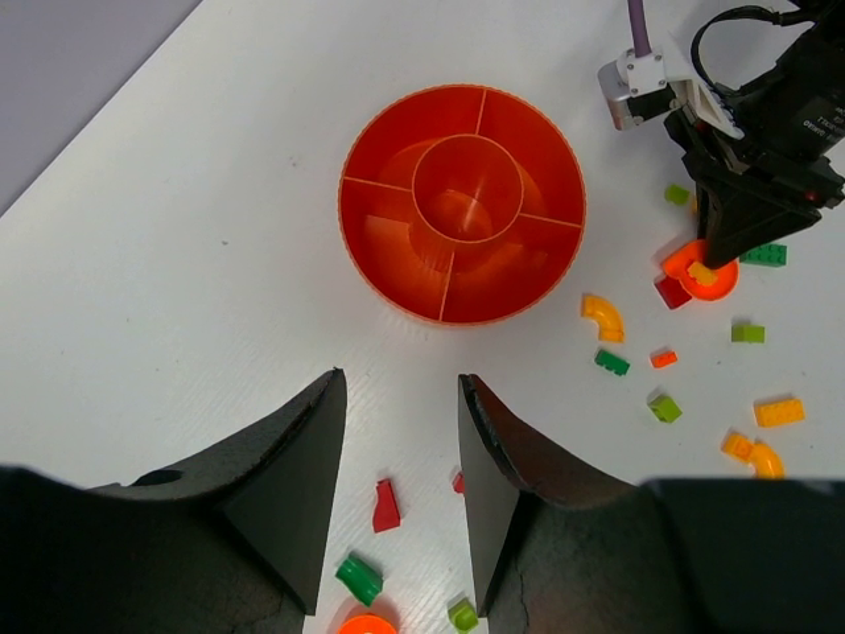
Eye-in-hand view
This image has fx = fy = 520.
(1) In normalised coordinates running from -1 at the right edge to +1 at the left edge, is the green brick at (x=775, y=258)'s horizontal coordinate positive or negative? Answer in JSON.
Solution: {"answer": "negative"}
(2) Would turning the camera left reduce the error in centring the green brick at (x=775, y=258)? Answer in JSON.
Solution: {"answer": "no"}
